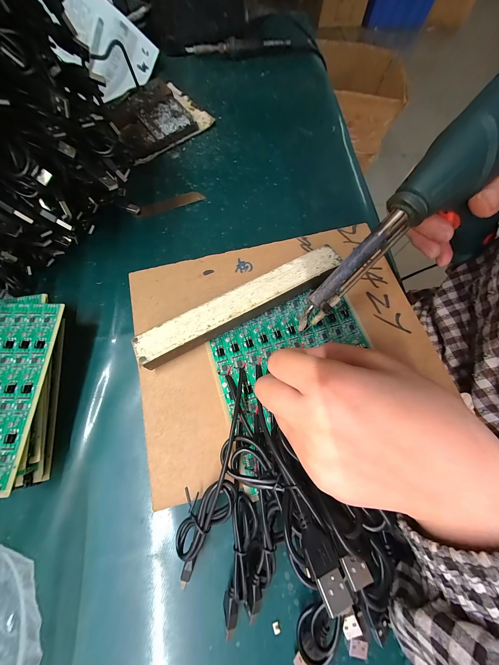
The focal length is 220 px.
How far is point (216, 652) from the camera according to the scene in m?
0.159

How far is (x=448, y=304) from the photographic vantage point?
0.775 feet

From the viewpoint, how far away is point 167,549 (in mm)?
178

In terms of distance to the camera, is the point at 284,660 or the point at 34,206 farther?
the point at 34,206

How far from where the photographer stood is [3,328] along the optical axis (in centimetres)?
19.9

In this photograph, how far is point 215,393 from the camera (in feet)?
0.605

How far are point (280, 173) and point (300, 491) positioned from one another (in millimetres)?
376

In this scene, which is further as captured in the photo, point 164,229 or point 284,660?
point 164,229

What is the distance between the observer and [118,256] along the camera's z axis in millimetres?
270

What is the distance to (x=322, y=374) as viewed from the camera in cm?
11.1

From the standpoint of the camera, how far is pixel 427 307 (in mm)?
278

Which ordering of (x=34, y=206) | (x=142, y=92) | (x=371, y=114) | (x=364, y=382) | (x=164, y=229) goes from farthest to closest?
1. (x=371, y=114)
2. (x=142, y=92)
3. (x=164, y=229)
4. (x=34, y=206)
5. (x=364, y=382)

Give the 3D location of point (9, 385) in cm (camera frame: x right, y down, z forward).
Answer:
(-20.0, 4.4, 18.3)

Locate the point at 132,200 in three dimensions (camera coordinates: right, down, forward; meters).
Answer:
(-0.155, -0.175, 0.290)

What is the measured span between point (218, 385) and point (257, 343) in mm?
50

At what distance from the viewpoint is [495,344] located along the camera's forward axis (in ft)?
0.550

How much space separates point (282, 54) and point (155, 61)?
0.735 feet

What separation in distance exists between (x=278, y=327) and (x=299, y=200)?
206 millimetres

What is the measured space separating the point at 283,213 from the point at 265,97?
0.249 m

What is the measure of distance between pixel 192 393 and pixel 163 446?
45 mm

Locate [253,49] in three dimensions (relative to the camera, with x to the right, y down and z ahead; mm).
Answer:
(8, -507, 392)

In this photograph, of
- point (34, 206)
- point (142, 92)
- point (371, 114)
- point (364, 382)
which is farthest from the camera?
point (371, 114)

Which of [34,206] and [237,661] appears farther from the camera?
[34,206]
